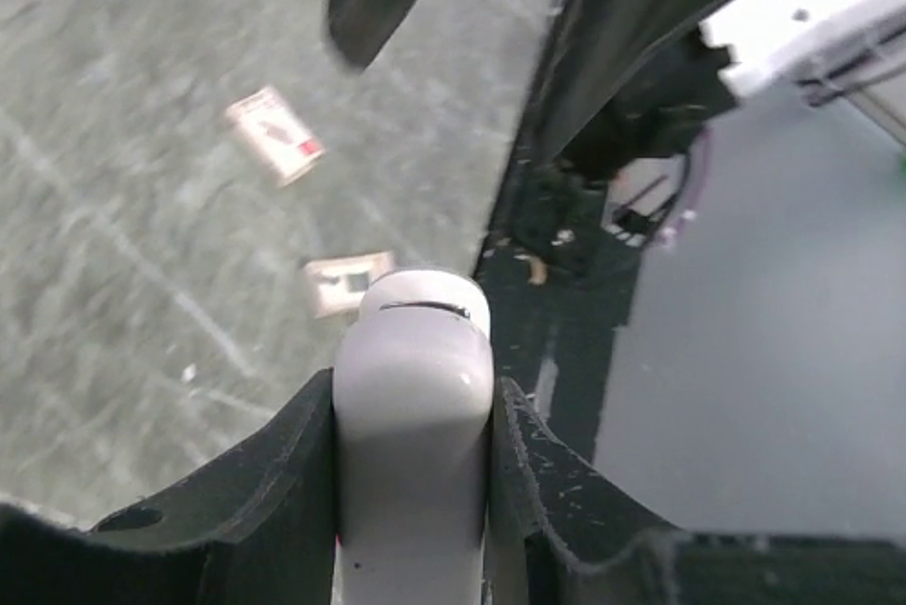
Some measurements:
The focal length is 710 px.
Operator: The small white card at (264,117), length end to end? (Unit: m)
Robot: 0.053 meters
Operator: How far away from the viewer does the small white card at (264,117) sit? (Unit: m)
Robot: 0.411 meters
